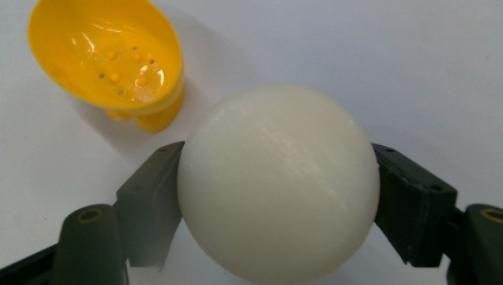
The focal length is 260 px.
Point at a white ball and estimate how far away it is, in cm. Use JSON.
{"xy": [278, 171], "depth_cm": 7.0}
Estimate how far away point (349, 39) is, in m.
0.20
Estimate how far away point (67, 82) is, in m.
0.16
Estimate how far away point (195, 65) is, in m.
0.21
